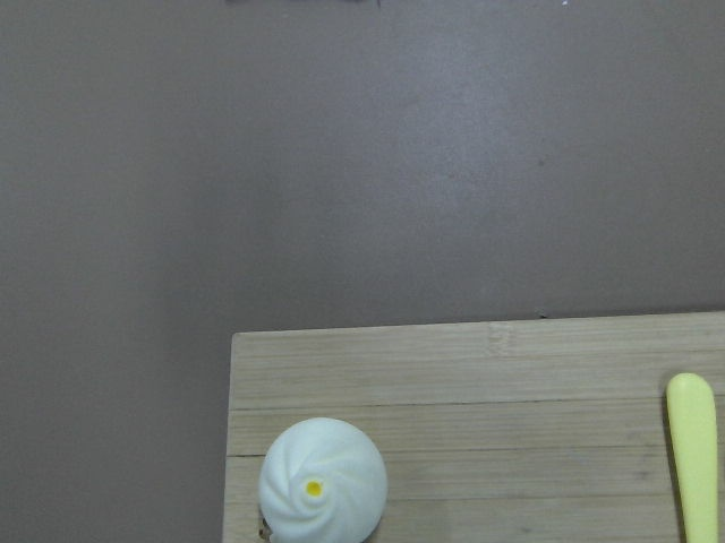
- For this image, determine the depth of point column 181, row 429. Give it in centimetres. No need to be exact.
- Point column 181, row 429 appears at a camera distance of 29 centimetres.
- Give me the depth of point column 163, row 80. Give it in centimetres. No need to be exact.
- In camera coordinates, point column 163, row 80 has a depth of 36 centimetres.
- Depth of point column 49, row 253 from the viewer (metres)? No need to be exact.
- From where the picture was taken, point column 49, row 253 is about 0.33 metres away.
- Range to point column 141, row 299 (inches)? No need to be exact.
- From the lens, point column 141, row 299 is about 12 inches away.
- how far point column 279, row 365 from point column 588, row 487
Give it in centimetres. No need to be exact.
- distance from point column 279, row 365 to point column 588, row 487 is roughly 17 centimetres
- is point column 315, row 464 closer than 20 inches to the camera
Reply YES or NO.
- YES
